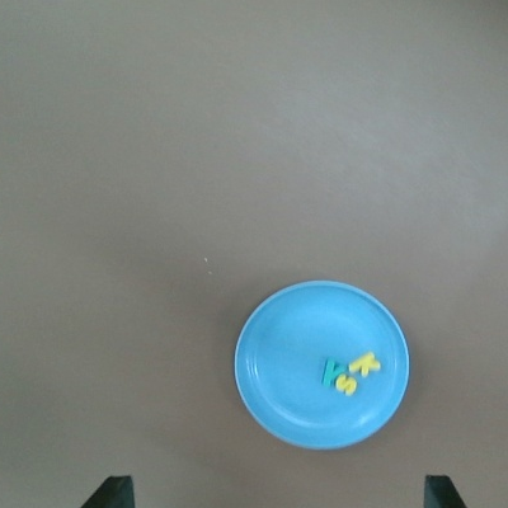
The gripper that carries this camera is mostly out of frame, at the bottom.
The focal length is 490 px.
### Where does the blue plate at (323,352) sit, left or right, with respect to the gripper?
Right.

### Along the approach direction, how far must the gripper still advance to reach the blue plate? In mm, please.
~414mm.

